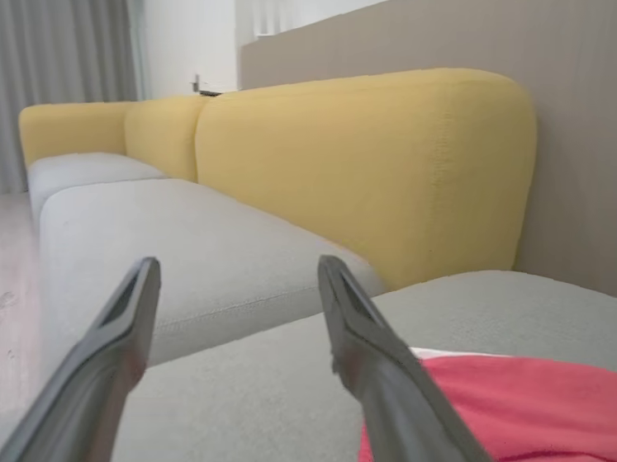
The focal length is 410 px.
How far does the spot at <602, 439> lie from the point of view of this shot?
9.7 in
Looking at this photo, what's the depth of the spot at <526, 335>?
18.1 in
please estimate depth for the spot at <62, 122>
91.0 in
